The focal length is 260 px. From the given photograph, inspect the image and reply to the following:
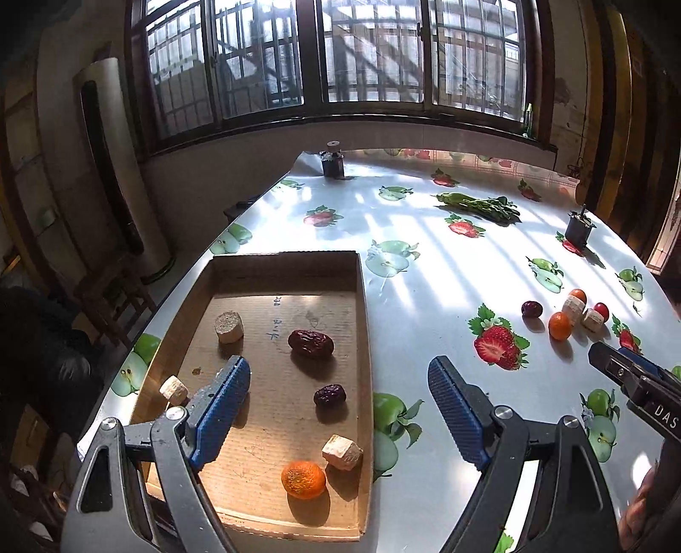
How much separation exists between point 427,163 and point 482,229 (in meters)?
0.326

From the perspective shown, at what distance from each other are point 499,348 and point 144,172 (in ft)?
7.284

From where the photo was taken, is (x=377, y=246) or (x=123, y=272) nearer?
(x=377, y=246)

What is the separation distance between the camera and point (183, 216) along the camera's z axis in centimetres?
164.7

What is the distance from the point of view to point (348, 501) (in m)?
0.149

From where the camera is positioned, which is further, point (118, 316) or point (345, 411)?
point (118, 316)

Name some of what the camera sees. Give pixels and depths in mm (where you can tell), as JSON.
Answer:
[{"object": "tangerine", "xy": [303, 480], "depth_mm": 143}, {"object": "shallow cardboard tray", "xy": [362, 323]}, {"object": "wooden chair", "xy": [115, 298], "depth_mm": 1280}]

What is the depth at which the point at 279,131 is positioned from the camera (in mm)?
1208

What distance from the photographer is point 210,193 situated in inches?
59.46

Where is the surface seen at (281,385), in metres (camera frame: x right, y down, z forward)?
(-0.054, 0.093, 0.229)

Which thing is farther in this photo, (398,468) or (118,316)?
(118,316)

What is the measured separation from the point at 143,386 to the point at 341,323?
0.729ft

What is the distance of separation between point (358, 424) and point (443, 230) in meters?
0.353

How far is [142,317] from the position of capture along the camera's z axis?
1.347 m

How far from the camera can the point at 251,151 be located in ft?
4.266

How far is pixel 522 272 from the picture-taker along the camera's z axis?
333mm

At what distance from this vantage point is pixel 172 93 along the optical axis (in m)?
1.219

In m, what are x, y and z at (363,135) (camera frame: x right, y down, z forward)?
(0.121, -0.768, 1.173)
